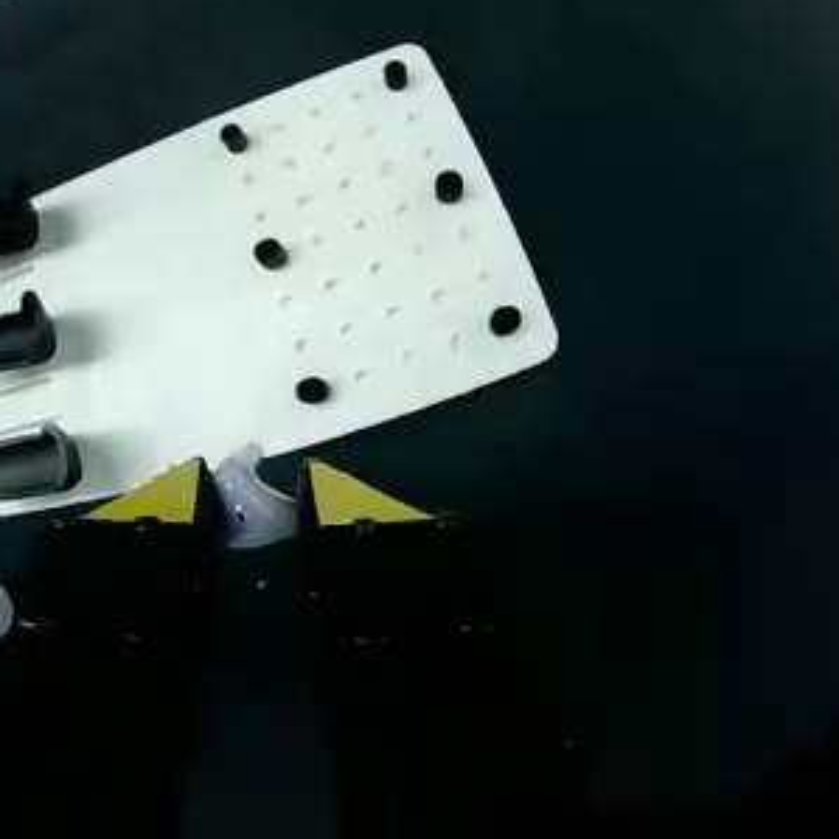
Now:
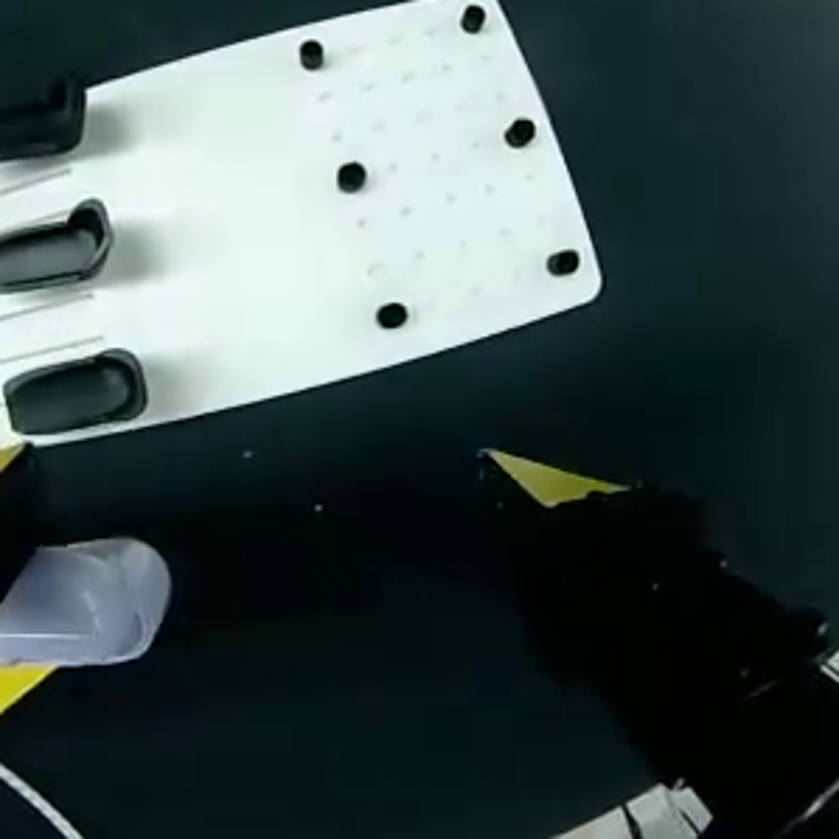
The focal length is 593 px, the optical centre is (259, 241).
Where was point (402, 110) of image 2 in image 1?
[325, 181]
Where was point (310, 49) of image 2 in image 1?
[230, 133]
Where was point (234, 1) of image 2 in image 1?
[174, 95]
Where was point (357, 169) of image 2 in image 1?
[273, 245]
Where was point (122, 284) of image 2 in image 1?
[74, 368]
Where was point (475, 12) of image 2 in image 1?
[397, 68]
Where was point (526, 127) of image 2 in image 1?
[453, 180]
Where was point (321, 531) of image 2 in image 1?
[260, 607]
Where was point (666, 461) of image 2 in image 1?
[657, 532]
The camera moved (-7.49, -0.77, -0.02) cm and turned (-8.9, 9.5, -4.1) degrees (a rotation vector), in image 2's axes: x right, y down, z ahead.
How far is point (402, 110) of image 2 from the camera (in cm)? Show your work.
In image 1: (325, 181)
Lens distortion: small
Without the rotation = (325, 181) rotated by (8.9, -9.5, 4.1) degrees = (234, 88)
Parallax in x = 234 - 402 = -168 px
Pixels from centre = 234 - 259 = -25 px
Depth = (focal length * move right - pixels from centre * move ahead) / parallax = (593 * (-7.49) - (-25) * (-0.02)) / (-168) = (-4441.57 - 0.5) / (-168) = -4442.07 / (-168) = 26.4 cm
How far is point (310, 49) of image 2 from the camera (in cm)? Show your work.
In image 1: (230, 133)
Lens distortion: too large to triangulate
Depth ~ 25.8 cm
